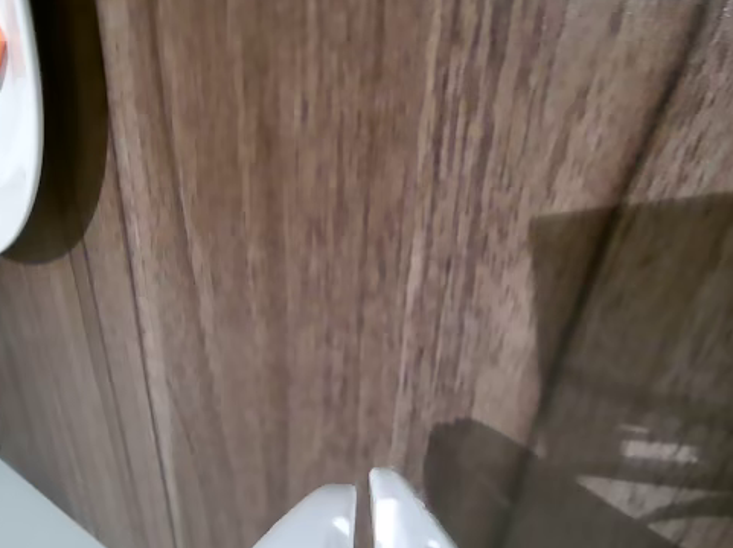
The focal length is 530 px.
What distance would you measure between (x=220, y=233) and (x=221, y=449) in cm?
8.9

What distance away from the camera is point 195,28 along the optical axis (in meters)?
0.136

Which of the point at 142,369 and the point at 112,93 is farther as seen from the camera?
the point at 142,369

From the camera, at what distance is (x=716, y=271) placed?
0.321 ft

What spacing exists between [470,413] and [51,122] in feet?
0.566

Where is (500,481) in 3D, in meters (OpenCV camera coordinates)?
(0.033, 0.052, 0.135)

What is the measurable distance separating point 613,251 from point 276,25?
8.7cm

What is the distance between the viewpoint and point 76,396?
0.248 metres

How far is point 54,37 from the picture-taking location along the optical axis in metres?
0.165

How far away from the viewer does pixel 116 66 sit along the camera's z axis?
15.5 cm

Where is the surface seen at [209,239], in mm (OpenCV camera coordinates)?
(-49, -11, 160)

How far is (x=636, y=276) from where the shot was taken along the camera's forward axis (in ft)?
0.342

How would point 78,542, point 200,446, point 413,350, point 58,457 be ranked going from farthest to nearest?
point 78,542, point 58,457, point 200,446, point 413,350

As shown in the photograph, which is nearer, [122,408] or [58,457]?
[122,408]

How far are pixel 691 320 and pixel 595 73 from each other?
4.7 cm

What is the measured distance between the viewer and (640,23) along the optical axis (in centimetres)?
9.2

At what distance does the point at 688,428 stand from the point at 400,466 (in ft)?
0.233

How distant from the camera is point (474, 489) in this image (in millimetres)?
139

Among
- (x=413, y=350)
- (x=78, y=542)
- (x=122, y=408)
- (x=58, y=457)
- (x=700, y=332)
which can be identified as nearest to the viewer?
(x=700, y=332)

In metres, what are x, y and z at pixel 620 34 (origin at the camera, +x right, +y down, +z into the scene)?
(0.041, -0.039, 0.093)

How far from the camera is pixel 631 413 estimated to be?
113mm

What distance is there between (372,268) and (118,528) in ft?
0.808
